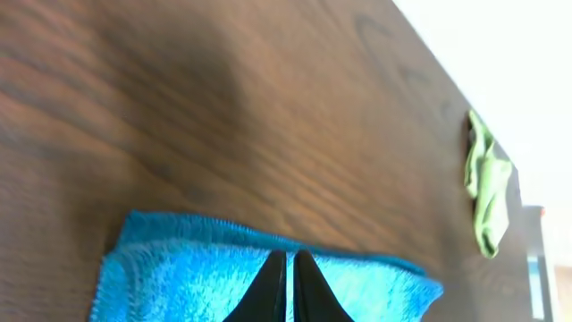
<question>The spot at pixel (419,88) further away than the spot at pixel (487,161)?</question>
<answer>No.</answer>
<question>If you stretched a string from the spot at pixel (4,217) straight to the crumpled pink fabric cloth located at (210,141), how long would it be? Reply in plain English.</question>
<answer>I can't answer that: there isn't a crumpled pink fabric cloth in the photo.</answer>
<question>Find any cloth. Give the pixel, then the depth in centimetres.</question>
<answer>(187,282), 16.0 centimetres</answer>
